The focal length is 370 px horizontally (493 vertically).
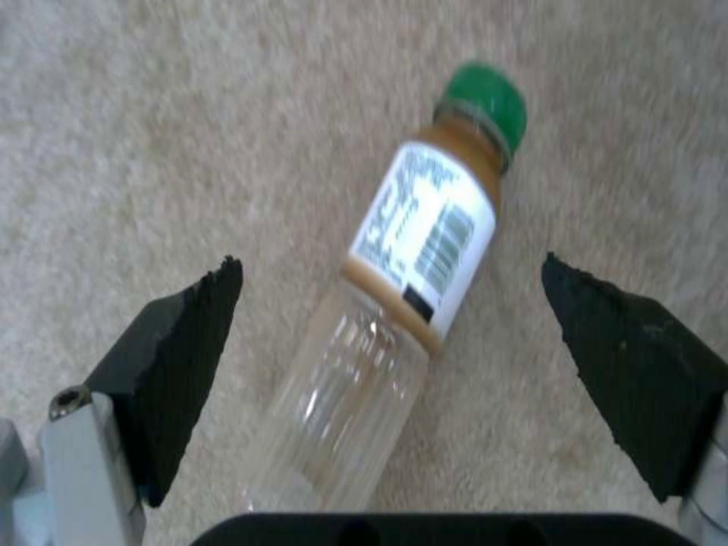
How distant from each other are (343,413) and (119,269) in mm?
153

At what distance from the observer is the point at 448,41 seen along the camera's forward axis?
0.210 metres

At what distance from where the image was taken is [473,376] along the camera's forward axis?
7.05 inches

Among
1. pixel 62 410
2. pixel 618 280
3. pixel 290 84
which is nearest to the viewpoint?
pixel 62 410

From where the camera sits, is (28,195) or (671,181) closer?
(671,181)

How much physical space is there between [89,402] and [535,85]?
0.702 ft

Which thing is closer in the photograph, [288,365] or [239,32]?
[288,365]

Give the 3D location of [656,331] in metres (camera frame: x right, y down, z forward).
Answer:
(0.065, 0.010, 0.082)

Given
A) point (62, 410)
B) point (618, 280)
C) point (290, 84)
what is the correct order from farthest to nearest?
1. point (290, 84)
2. point (618, 280)
3. point (62, 410)

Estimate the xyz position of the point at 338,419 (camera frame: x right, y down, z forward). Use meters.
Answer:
(-0.013, 0.053, 0.179)

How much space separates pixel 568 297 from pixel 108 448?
0.115m

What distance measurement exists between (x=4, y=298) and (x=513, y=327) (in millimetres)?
303

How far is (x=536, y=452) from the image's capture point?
16.9cm

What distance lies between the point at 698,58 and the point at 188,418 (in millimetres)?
254

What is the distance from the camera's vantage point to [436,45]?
21.1 cm

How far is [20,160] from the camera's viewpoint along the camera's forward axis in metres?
0.249

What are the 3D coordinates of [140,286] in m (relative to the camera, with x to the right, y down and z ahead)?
(-0.132, 0.006, 0.217)

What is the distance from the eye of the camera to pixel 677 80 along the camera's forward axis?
0.607 ft

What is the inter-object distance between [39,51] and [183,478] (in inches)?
9.91

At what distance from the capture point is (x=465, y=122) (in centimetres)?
17.2

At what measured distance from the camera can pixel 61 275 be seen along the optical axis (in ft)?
0.746

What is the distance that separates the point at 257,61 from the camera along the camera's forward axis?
0.230m

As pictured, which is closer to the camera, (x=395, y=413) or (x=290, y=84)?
(x=395, y=413)
